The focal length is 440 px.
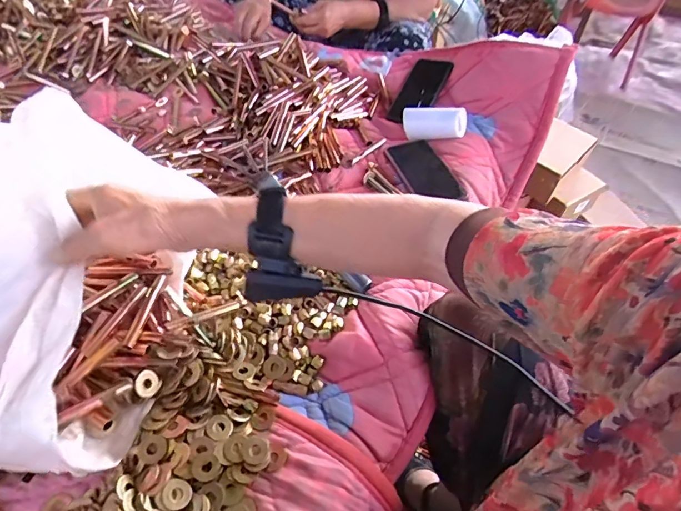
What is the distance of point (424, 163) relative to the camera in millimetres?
668

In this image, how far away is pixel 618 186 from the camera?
4.234 feet

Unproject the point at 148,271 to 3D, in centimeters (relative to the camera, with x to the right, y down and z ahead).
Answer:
(-20.8, 1.8, 47.1)

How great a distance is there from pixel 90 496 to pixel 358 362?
0.281 meters

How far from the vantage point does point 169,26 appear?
0.859 metres

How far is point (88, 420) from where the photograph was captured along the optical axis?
40.8 centimetres

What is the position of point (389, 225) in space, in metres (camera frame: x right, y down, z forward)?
(0.038, -0.023, 0.342)

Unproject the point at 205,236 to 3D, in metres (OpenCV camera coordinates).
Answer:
(-0.112, -0.016, 0.364)

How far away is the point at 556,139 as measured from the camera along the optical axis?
0.921 metres

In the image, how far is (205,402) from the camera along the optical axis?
1.432 feet

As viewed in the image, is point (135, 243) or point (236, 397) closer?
point (135, 243)

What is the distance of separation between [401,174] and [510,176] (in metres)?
0.189

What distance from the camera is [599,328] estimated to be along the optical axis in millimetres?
236

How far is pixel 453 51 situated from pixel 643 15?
1248mm

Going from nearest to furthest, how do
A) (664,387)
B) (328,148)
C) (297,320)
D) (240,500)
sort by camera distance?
(664,387) < (240,500) < (297,320) < (328,148)

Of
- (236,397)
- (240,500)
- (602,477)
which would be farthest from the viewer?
(236,397)

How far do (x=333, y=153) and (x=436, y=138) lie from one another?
0.181 meters

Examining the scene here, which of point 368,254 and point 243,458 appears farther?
point 243,458

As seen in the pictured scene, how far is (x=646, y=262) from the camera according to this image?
0.722 ft

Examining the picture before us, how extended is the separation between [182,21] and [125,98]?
25.5 cm

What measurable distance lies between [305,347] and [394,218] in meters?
0.220

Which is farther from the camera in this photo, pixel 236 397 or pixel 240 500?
pixel 236 397

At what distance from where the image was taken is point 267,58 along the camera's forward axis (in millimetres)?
769
